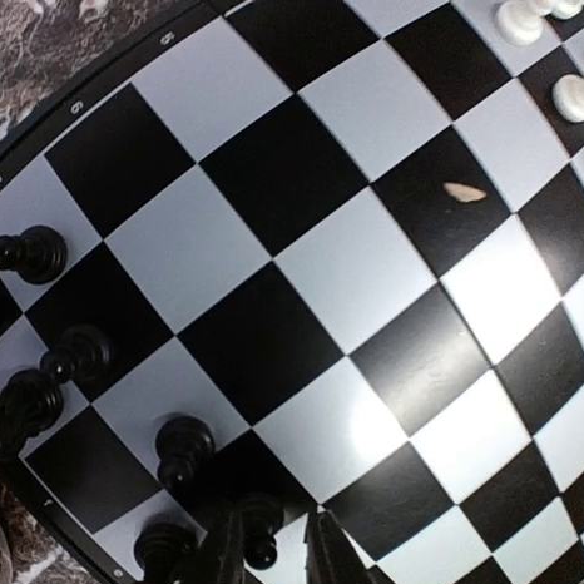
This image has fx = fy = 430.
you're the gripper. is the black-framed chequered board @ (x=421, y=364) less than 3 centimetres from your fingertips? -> nope
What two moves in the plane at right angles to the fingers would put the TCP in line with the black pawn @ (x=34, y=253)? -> 6 centimetres left, 6 centimetres up
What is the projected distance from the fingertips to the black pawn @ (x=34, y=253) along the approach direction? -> around 3 centimetres
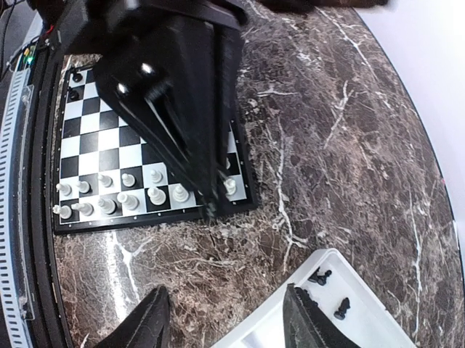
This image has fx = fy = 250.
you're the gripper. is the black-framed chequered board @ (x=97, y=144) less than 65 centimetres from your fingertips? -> yep
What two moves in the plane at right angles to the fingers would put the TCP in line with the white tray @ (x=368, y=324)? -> 22 centimetres right, 24 centimetres down
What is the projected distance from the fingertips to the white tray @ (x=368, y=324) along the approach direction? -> around 10 centimetres
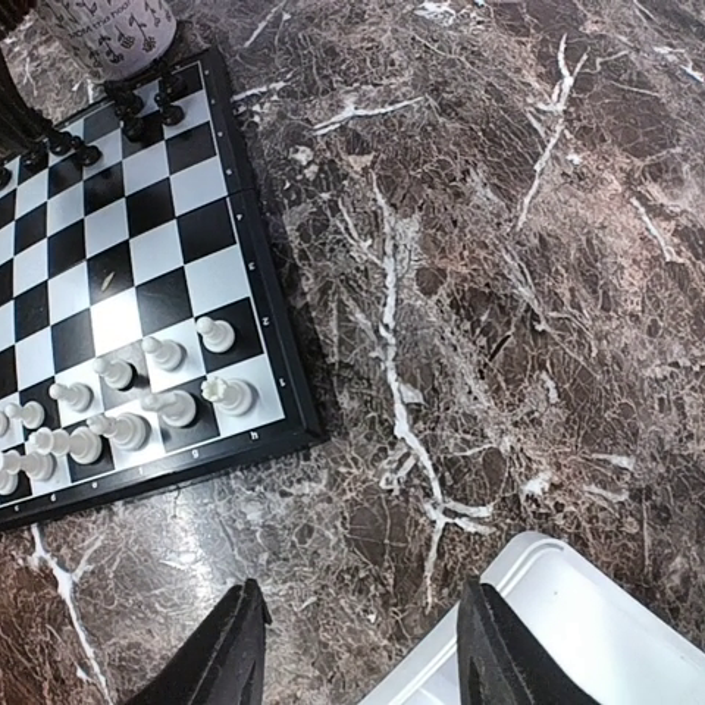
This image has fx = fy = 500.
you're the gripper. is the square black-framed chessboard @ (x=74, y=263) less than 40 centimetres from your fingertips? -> yep
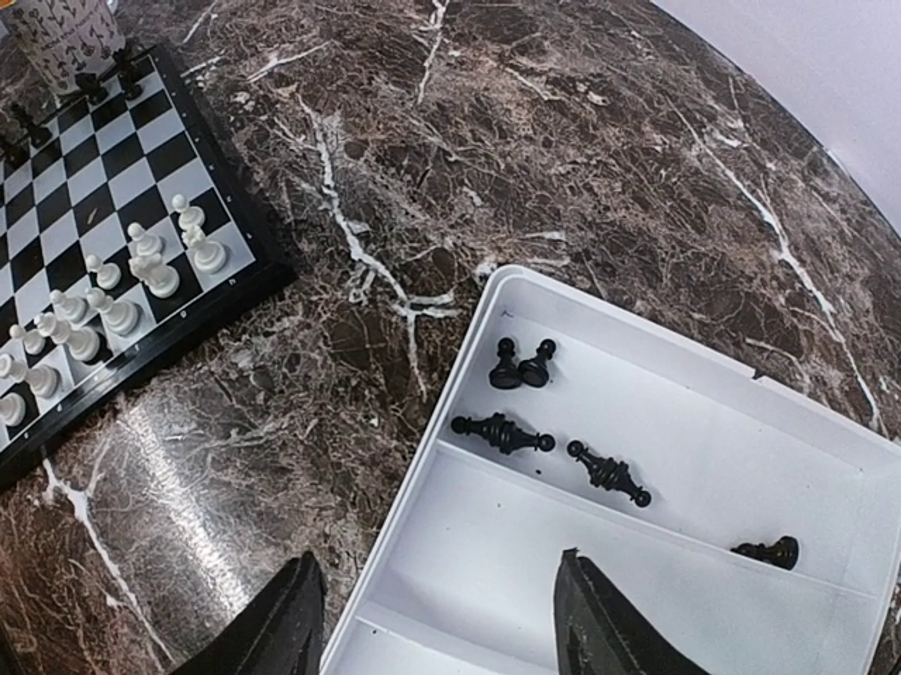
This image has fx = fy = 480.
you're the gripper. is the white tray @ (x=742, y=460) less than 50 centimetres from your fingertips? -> yep
